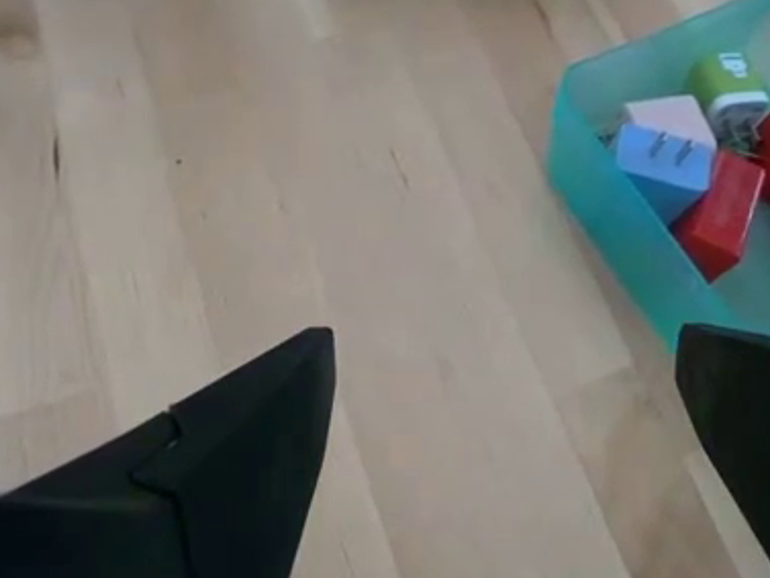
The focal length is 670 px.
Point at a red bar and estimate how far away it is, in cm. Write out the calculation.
Position in the image: (711, 229)
Endpoints: (698, 202), (749, 232)
Size in the image = √((749 - 698)² + (232 - 202)²) = 59 px
True size ≈ 2.8 cm
Depth = focal length × true size / size in the image = 670 × 2.8 / 59 = 31.8 cm
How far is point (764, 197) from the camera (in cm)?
37.2
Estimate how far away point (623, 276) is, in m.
0.340
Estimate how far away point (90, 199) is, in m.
0.326
